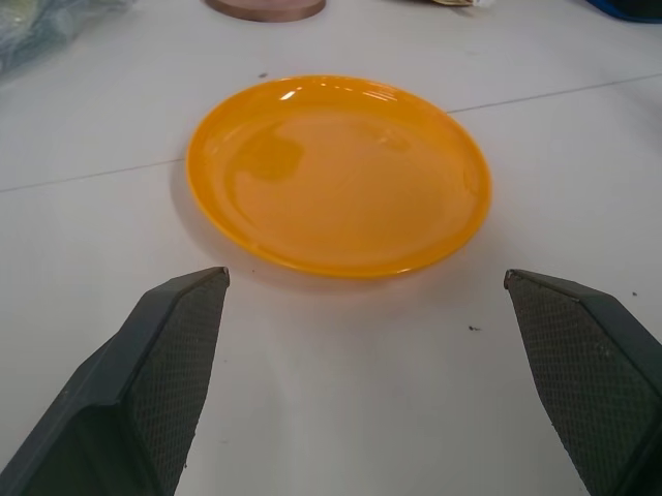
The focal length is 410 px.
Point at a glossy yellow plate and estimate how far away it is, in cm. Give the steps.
Pixel: (332, 175)
Edge pixels: (187, 167), (489, 185)
Apparent size = √((489 − 187)² + (185 − 167)²) = 303 px
True size ≈ 19.6 cm
Distance from the camera = focal length × true size / apparent size = 410 × 19.6 / 303 = 26.5 cm
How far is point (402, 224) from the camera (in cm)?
25.8
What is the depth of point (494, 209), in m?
0.282
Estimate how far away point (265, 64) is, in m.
0.390
